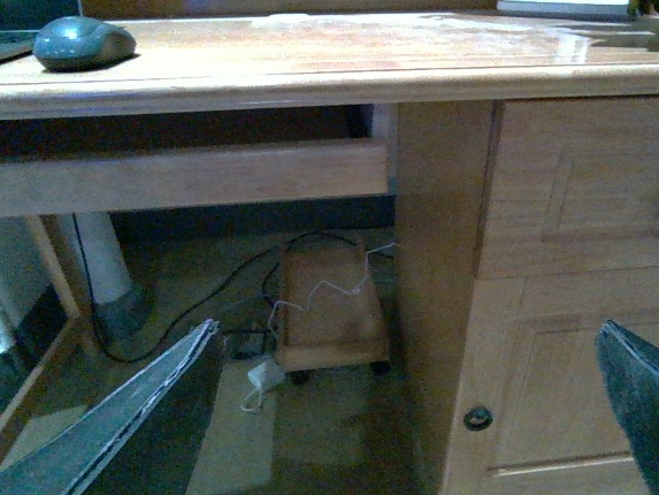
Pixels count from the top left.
The mouse located at x=75, y=43 sits 386mm from the camera.
End to end, the mouse located at x=75, y=43 spans about 86mm.
